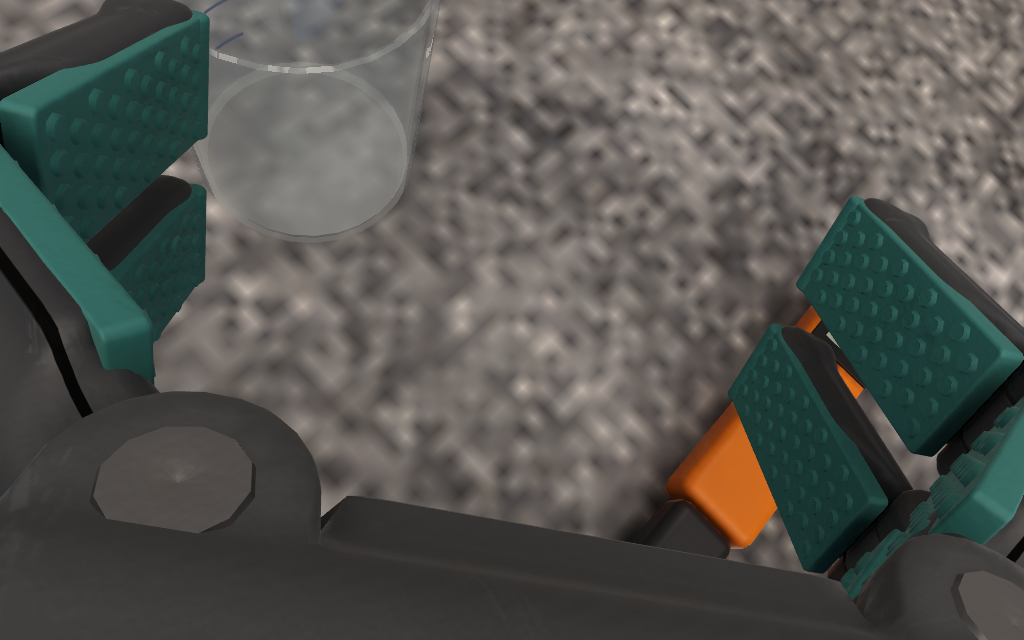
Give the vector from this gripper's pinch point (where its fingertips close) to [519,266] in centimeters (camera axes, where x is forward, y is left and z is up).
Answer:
(10.0, -0.2, 0.2)

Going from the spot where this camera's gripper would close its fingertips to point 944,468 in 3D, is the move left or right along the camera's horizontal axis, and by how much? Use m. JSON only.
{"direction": "right", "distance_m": 0.061}

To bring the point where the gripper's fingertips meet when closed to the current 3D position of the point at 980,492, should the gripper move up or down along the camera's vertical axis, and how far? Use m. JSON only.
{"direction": "down", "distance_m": 0.031}

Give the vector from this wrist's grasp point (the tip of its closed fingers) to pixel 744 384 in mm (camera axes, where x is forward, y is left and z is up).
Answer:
(16, -49, -30)

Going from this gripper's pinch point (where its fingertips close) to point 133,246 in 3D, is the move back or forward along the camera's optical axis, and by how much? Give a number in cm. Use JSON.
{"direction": "back", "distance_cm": 2.6}

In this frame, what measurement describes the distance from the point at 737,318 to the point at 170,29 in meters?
0.199

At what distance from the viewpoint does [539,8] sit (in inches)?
10.39

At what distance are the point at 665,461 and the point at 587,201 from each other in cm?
9.4

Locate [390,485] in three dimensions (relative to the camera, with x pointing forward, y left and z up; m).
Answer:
(0.197, 0.035, -0.048)

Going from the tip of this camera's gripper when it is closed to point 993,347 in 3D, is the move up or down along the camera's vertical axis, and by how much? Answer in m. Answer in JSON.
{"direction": "down", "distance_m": 0.019}

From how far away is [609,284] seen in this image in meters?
0.233

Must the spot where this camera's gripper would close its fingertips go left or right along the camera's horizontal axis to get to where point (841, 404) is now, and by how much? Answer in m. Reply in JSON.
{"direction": "right", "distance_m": 0.058}

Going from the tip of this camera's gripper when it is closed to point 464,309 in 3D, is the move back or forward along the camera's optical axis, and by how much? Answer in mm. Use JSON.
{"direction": "forward", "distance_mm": 90}

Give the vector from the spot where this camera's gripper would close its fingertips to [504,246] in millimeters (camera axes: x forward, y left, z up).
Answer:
(101, 3, 9)

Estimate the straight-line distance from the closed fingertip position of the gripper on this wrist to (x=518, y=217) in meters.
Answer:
0.107

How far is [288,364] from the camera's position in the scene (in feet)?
0.658

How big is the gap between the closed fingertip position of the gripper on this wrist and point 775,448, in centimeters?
6.4

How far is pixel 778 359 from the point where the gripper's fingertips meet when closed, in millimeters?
58

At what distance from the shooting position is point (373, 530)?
0.043m

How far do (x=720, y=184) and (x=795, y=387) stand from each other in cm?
14.8
